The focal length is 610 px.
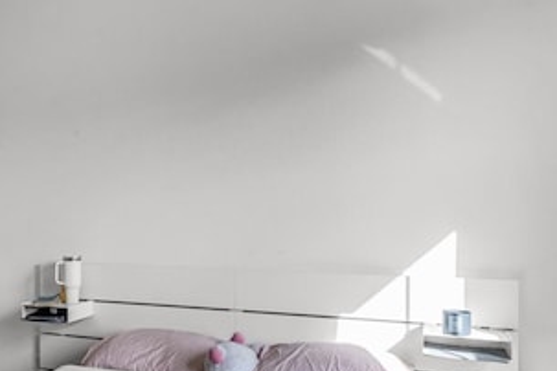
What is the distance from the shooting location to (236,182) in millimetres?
3088

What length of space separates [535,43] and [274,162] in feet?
3.83

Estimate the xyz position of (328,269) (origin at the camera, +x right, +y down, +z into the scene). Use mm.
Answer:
(217, 393, 2923)

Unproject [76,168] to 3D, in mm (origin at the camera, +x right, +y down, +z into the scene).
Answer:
(-1139, -102, 3328)

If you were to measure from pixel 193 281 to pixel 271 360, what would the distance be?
2.12 feet

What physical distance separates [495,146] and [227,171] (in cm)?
119

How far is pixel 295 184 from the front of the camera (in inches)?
118

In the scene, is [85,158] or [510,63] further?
[85,158]

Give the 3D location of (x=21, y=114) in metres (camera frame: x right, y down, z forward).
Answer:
(-1.53, -0.43, 3.46)

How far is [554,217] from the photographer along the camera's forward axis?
271 centimetres

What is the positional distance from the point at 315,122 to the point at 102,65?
125 cm

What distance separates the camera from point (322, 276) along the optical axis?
2.88 meters

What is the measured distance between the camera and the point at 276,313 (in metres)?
2.92

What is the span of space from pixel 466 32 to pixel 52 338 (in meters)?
2.57

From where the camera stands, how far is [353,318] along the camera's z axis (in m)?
2.81

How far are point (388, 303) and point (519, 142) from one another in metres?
0.85

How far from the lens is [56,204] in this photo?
132 inches

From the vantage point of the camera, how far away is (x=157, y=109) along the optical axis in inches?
127

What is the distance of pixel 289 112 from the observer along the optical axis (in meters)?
3.04
